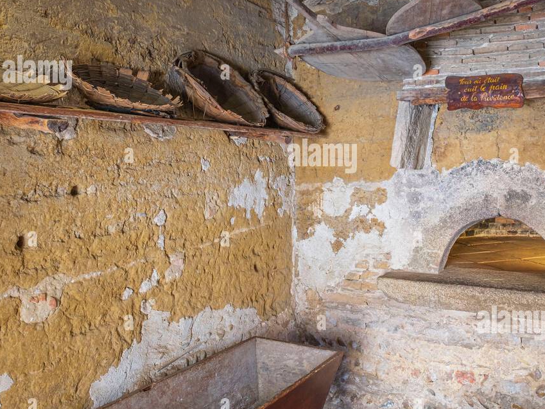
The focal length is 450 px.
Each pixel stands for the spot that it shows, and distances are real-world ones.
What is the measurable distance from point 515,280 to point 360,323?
1267 mm

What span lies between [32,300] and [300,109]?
7.79ft

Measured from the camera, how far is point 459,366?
3248mm

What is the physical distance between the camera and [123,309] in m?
2.60

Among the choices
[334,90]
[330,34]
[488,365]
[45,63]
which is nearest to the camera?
[45,63]

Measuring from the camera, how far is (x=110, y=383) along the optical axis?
2.52 meters

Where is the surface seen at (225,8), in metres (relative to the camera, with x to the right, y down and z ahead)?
(-0.34, -1.47, 3.34)

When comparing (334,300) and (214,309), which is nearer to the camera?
(214,309)

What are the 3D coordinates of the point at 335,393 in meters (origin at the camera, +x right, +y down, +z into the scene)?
(0.54, 1.58, 3.78)

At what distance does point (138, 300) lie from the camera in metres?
2.68

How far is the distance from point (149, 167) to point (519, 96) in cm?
226

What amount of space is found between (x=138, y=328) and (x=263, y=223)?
1.33m

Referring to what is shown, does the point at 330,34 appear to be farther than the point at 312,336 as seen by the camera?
No

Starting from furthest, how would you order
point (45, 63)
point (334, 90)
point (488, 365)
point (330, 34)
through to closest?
point (334, 90) > point (488, 365) > point (330, 34) > point (45, 63)

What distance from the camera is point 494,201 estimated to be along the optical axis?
3104 millimetres

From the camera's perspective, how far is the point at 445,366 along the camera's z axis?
3.30 m

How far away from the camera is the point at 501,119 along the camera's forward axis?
10.1 ft

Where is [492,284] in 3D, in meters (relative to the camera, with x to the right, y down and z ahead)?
(1.57, 0.57, 3.06)

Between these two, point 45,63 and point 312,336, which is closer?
point 45,63

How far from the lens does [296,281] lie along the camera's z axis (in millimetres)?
3992

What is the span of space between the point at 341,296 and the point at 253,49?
2.17 m

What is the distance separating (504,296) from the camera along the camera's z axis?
2.93m

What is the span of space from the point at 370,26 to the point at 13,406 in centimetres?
338
